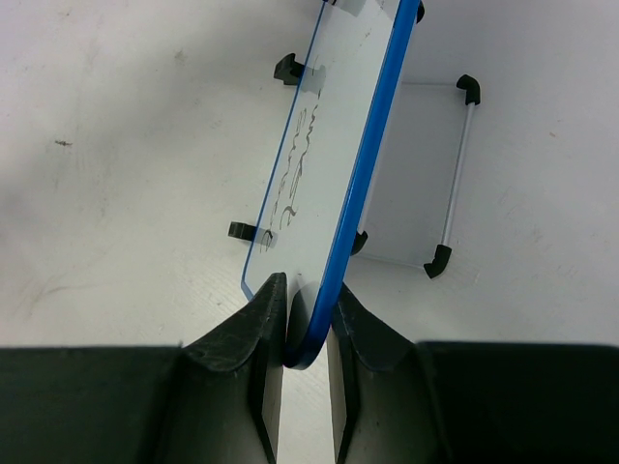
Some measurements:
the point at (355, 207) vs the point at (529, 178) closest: point at (355, 207)
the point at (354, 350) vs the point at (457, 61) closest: point at (354, 350)
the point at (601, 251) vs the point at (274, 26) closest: point at (601, 251)
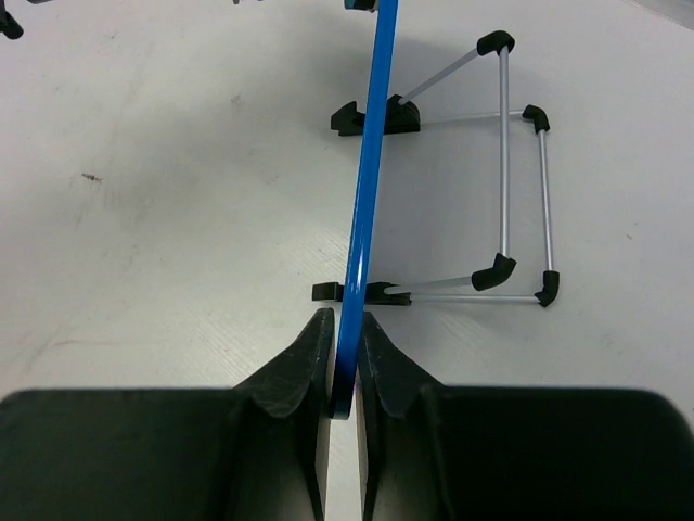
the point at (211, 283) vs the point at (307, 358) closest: point at (307, 358)
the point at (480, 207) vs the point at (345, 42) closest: point at (480, 207)
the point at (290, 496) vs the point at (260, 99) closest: point at (290, 496)
